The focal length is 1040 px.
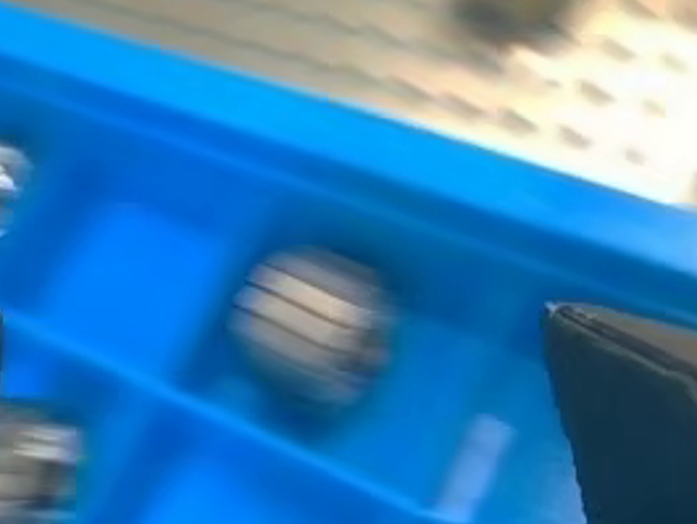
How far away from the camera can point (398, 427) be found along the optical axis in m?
0.21

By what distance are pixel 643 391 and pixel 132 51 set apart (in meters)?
0.16

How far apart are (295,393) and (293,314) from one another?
0.02 m

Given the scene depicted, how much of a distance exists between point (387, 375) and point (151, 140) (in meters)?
0.07

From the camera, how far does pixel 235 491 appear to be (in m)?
0.21

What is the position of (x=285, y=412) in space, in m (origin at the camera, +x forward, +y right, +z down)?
(0.215, -0.014, 0.031)

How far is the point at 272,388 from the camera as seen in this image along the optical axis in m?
0.22

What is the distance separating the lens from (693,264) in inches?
7.19

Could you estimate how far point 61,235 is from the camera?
0.791 ft

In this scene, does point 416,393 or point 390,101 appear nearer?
point 416,393

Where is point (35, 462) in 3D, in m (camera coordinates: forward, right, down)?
(0.203, -0.064, 0.041)

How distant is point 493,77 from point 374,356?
9.5 cm

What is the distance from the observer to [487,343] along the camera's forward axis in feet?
0.71

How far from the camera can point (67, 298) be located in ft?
0.77

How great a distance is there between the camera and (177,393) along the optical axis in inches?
7.97

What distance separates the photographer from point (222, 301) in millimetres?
221

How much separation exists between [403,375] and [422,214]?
0.04 m

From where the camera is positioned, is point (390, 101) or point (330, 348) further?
point (390, 101)

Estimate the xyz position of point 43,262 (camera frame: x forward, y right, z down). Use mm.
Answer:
(238, -73, 0)

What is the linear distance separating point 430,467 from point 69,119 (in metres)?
0.11
